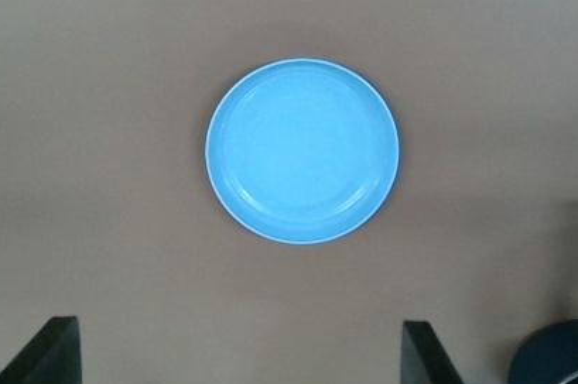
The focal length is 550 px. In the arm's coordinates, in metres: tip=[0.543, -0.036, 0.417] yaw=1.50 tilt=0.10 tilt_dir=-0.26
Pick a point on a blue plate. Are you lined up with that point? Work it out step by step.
Blue plate: pixel (301, 139)
Going straight down, the gripper lands at: (275, 106)
Offset right in the image ≈ 0.028 m
Offset up in the image ≈ -0.036 m
Image right, in the arm's axes = (cos(yaw), sin(yaw)) = (cos(1.50), sin(1.50)) = (0.071, 0.997)
Image up, in the arm's axes = (-sin(yaw), cos(yaw)) = (-0.997, 0.071)
Move = offset right · image right + offset up · image up = 0.028 · (0.071, 0.997) + (-0.036) · (-0.997, 0.071) = (0.038, 0.025) m
New position = tip + move = (0.543, -0.036) + (0.038, 0.025) = (0.581, -0.011) m
Length of the move = √(0.038² + 0.025²) = 0.045 m
Lined up (within 0.02 m)? 0.045 ≥ 0.02, so no
